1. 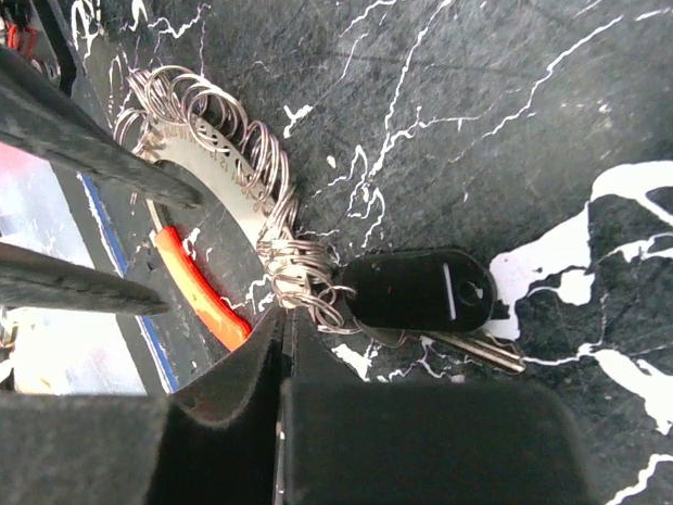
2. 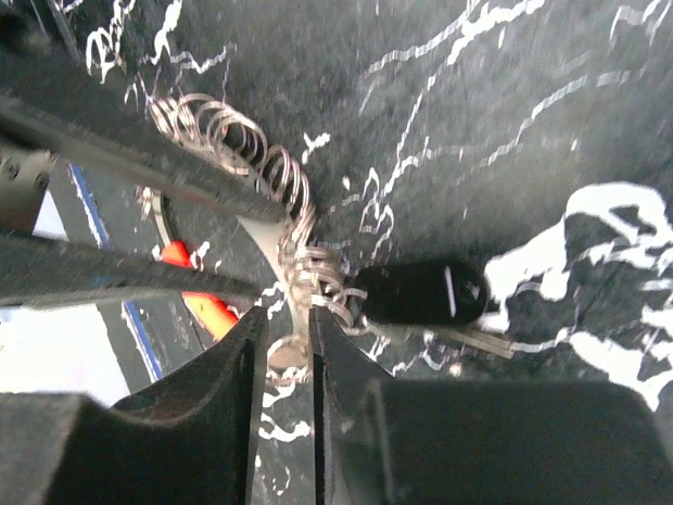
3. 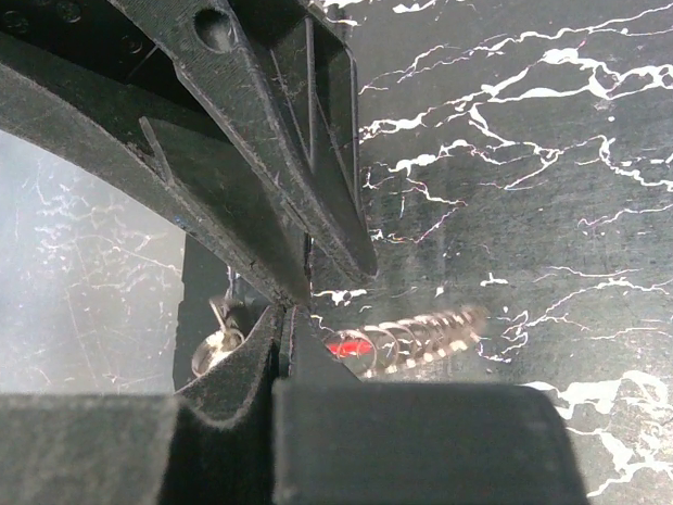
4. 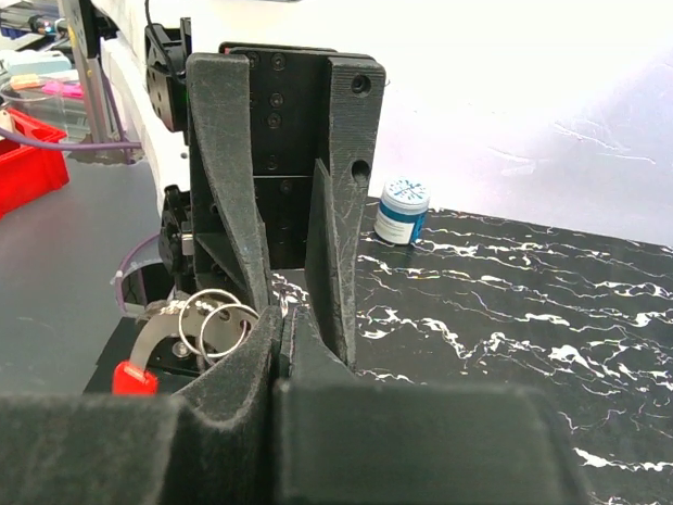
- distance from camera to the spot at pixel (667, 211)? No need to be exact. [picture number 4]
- Looks like 29 in.
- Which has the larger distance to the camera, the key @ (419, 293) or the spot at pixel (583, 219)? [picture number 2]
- The key @ (419, 293) is deeper.
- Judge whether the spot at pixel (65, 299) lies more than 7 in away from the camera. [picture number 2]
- no
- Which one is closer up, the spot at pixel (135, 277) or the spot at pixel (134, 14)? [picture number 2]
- Pretty sure it's the spot at pixel (135, 277).
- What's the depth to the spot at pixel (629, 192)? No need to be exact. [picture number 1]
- 4 in.
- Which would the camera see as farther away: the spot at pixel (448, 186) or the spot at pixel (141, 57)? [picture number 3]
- The spot at pixel (448, 186).
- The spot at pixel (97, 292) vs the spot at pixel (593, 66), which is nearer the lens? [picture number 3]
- The spot at pixel (593, 66) is the nearer one.
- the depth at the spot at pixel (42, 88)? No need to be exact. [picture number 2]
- It's about 4 in away.
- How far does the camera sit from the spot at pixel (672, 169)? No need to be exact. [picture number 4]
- Looks like 28 in.
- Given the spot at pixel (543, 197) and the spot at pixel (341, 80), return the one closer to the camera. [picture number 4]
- The spot at pixel (341, 80), it seems.
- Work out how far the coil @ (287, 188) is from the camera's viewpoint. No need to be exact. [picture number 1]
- Roughly 6 in from the viewpoint.
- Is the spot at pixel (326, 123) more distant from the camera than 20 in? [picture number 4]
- no
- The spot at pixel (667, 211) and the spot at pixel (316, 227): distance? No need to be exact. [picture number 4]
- Just about 30 in.
